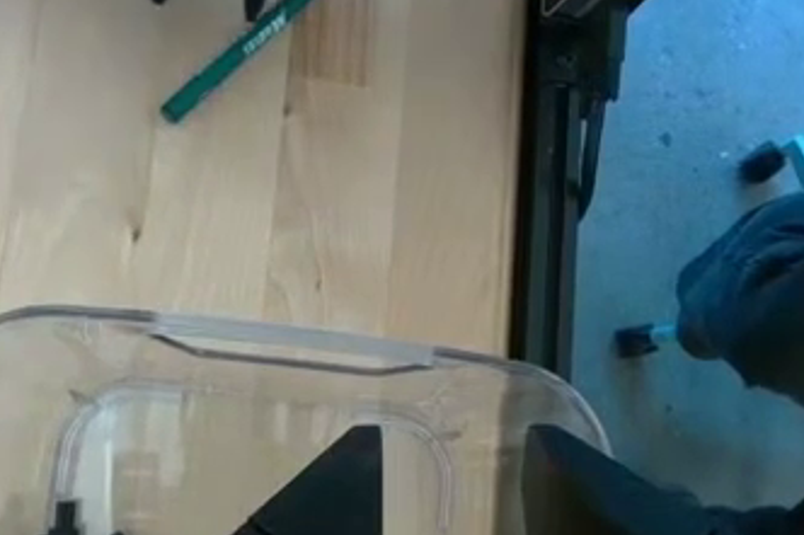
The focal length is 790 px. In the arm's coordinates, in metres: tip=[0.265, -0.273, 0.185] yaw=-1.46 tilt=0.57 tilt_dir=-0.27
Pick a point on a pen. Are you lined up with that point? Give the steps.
Pen: at (284, 13)
Spot straight below the gripper: (288, 479)
Offset right in the picture ≈ -0.007 m
Offset up in the picture ≈ 0.183 m
Picture right, in the arm's axes = (cos(yaw), sin(yaw)) = (cos(-1.46), sin(-1.46)) = (0.111, -0.994)
Picture up, in the arm's axes = (-sin(yaw), cos(yaw)) = (0.994, 0.111)
Move = offset right × picture right + offset up × picture up = -0.007 × (0.111, -0.994) + 0.183 × (0.994, 0.111) = (0.181, 0.027) m
Goal = tip + move = (0.265, -0.273) + (0.181, 0.027) = (0.446, -0.246) m
Distance to move = √(0.181² + 0.027²) = 0.183 m
Lined up (within 0.02 m)? 0.183 ≥ 0.02, so no
